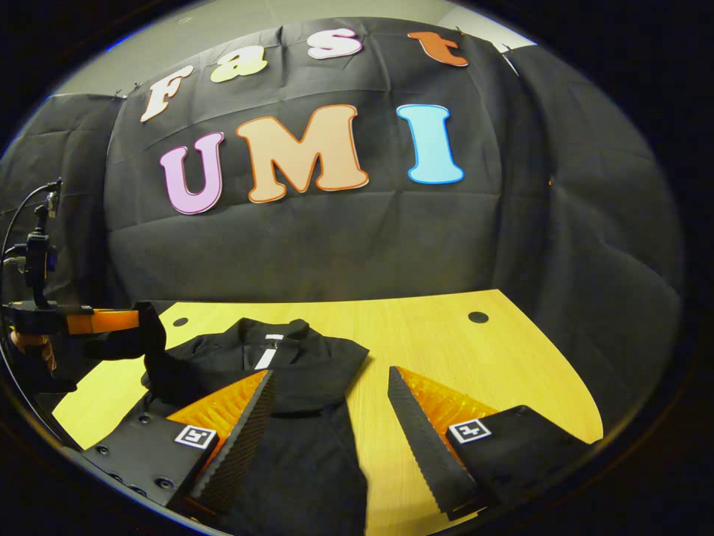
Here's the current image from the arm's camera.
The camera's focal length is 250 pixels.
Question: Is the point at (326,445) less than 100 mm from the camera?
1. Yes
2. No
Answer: 2. No

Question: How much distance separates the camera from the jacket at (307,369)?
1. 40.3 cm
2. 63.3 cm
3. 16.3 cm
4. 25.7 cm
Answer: 1. 40.3 cm

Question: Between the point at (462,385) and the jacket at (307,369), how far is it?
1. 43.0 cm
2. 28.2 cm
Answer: 2. 28.2 cm

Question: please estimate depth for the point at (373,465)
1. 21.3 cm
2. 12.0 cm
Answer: 1. 21.3 cm

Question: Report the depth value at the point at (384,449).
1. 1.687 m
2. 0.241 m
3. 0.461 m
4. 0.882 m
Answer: 2. 0.241 m

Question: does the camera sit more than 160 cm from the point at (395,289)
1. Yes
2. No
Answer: 2. No

